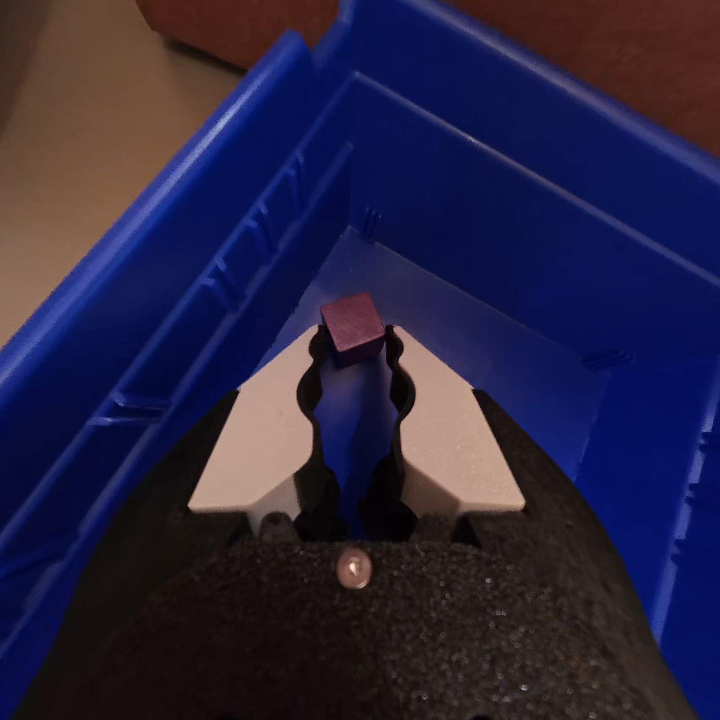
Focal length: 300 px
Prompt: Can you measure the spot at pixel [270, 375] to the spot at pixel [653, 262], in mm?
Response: ~151 mm

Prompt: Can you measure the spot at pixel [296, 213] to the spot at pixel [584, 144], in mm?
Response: ~101 mm

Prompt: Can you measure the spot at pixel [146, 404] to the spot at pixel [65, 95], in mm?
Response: ~218 mm

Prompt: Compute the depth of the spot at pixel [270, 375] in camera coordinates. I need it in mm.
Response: ~100 mm

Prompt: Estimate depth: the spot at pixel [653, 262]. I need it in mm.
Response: ~117 mm

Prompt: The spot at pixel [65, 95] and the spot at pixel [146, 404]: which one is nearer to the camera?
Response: the spot at pixel [146, 404]

